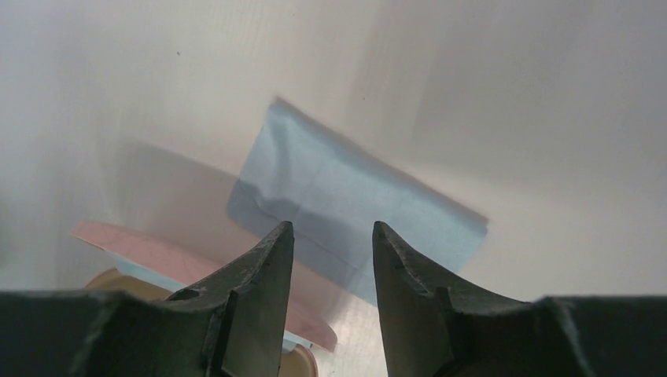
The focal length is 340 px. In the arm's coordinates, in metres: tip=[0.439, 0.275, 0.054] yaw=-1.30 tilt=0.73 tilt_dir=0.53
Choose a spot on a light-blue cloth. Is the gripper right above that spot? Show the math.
Light-blue cloth: at (313, 184)
Where the gripper would land: (350, 204)
Error right in the image ~ -0.022 m
Error up in the image ~ 0.010 m
Image right, in the arm's axes = (cos(yaw), sin(yaw)) = (cos(-1.30), sin(-1.30)) = (0.267, -0.964)
Image up, in the arm's axes = (-sin(yaw), cos(yaw)) = (0.964, 0.267)
Move = error right * image right + error up * image up = -0.022 * (0.267, -0.964) + 0.010 * (0.964, 0.267) = (0.004, 0.024) m
New position = tip + move = (0.439, 0.275) + (0.004, 0.024) = (0.443, 0.299) m
Length of the move = sqrt(0.004**2 + 0.024**2) = 0.024 m
Lined up (within 0.02 m)? 0.024 >= 0.02, so no
